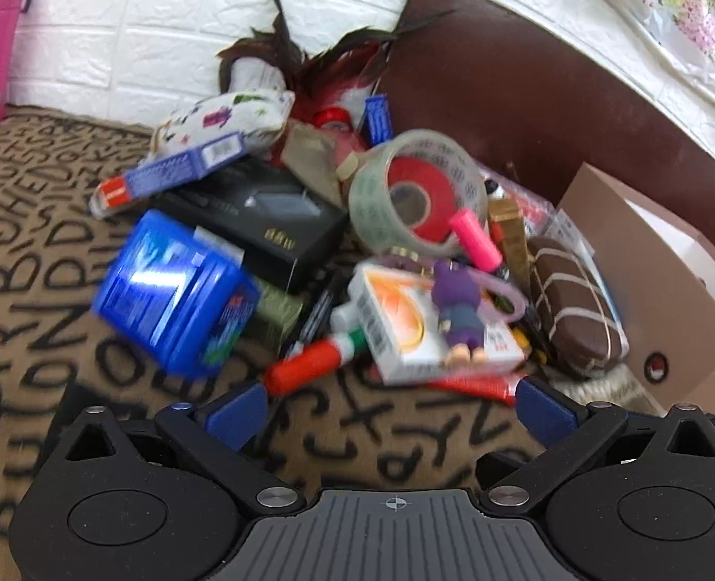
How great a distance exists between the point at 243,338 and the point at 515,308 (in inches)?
6.86

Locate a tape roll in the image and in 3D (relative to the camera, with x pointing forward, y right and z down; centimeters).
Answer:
(419,194), at (27.9, 4.5, -7.0)

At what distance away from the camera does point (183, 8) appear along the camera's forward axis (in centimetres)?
32.0

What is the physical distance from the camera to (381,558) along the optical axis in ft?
0.15

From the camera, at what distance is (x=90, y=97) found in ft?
1.19

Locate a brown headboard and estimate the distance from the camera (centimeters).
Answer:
(562, 88), 37.5 centimeters

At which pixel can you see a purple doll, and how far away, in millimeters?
(459, 310), 207 millimeters

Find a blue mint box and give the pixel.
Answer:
(177, 294)

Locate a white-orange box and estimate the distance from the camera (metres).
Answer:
[430,331], 0.209 metres

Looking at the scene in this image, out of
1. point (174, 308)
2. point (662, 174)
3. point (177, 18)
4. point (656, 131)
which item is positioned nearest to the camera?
point (174, 308)

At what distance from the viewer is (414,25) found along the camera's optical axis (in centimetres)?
33.7

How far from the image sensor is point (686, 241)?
43.1 cm

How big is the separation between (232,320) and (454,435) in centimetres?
13.2

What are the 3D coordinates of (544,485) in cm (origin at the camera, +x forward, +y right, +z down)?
(6.0, 3.4, 3.6)

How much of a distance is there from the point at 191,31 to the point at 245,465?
0.45 meters

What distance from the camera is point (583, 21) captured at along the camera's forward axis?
333 millimetres

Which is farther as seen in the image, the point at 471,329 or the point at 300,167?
the point at 300,167

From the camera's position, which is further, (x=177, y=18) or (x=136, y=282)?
(x=177, y=18)

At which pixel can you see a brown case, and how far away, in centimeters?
[578,310], 24.0 centimeters

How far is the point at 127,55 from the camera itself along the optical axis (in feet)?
1.12

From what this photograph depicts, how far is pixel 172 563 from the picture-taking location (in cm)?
4.2

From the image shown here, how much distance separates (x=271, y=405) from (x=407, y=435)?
7.2 centimetres

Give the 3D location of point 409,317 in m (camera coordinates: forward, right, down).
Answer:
(0.209, 0.028, 0.014)
